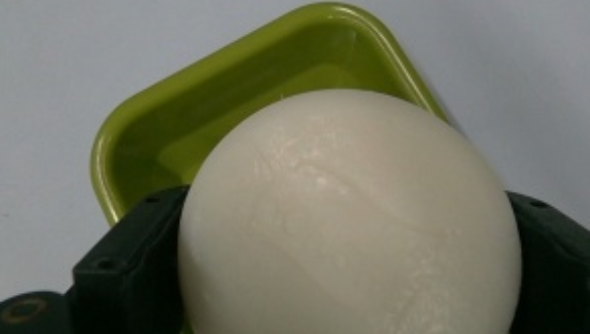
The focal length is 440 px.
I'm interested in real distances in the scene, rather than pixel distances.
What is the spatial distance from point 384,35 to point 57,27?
0.430ft

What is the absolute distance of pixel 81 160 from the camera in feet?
0.52

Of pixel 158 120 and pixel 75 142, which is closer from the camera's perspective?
pixel 158 120

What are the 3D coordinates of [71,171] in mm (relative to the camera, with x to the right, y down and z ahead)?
(-81, 2, 158)

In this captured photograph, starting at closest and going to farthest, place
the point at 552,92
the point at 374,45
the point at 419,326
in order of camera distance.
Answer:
the point at 419,326
the point at 374,45
the point at 552,92

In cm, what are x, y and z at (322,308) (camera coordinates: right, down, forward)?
(0.4, 2.0, 6.1)

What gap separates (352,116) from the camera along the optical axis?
0.238 ft

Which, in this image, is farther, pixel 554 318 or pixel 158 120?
pixel 158 120

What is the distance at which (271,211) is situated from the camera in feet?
0.22

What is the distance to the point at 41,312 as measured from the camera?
0.199 feet

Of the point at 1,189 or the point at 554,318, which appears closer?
the point at 554,318

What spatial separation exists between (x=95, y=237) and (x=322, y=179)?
0.376 feet

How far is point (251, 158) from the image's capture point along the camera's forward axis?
0.07 m

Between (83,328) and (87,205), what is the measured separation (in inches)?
4.01

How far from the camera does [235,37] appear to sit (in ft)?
0.54

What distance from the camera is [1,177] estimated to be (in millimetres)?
161

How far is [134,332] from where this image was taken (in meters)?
0.06

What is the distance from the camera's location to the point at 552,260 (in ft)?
0.23

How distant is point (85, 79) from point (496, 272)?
0.16m

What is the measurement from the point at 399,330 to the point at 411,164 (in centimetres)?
2.4

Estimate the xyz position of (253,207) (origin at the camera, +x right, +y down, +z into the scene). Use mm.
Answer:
(-7, 6, 69)

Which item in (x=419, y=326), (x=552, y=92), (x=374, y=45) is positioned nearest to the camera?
(x=419, y=326)

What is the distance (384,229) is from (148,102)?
0.09 metres
